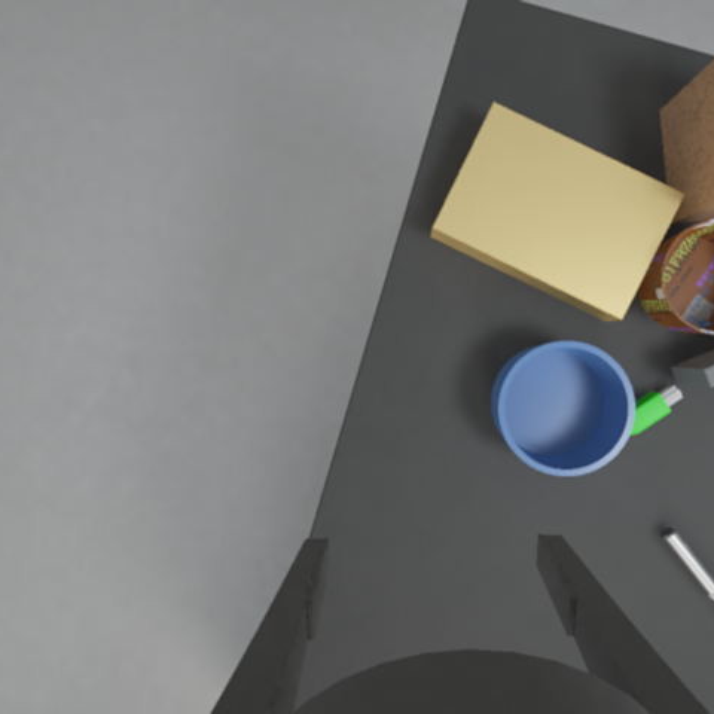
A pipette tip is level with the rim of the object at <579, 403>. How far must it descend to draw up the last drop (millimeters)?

About 38 millimeters.

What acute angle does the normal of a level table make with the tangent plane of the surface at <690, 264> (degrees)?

About 90°.

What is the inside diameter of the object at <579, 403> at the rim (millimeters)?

About 92 millimeters.

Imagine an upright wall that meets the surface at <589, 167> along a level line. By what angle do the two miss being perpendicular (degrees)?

About 0°.

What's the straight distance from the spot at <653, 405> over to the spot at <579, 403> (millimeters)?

About 57 millimeters.

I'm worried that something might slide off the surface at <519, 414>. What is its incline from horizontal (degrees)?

About 0°.

